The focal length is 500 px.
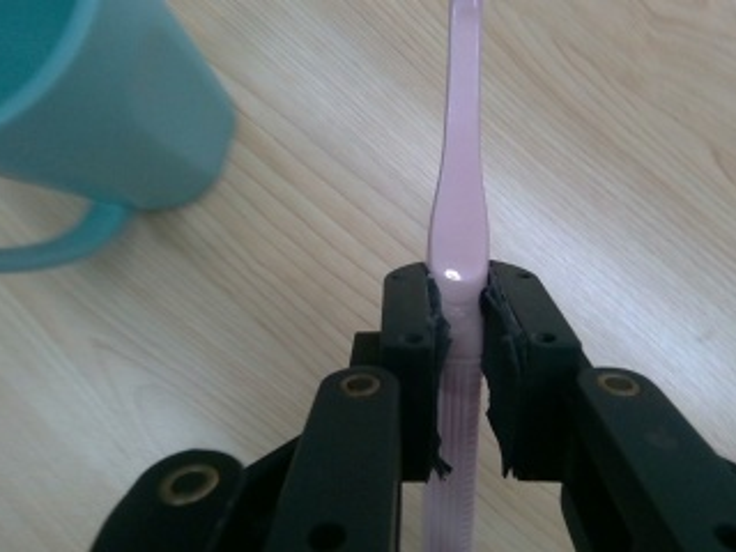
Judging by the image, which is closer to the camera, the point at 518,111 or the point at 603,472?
the point at 603,472

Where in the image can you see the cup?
[65,109]

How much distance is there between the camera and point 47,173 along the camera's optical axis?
0.160 meters

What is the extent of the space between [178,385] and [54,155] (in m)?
0.111

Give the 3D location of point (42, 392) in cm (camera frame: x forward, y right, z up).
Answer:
(23.6, -14.5, -5.2)

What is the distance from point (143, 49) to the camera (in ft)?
0.510

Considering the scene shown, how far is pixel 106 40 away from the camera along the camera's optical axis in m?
0.140

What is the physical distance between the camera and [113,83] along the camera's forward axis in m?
0.147

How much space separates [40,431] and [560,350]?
0.244m

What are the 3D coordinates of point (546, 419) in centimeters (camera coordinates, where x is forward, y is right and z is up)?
(7.5, 2.8, -2.2)

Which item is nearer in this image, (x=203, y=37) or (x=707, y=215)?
(x=707, y=215)

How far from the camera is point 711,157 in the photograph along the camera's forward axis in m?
0.193

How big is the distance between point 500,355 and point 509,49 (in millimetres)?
177

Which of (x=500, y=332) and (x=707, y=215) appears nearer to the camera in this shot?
(x=500, y=332)

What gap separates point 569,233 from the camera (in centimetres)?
20.2

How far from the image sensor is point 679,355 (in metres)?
0.188

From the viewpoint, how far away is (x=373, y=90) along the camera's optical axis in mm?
225

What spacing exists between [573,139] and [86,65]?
17.5 centimetres
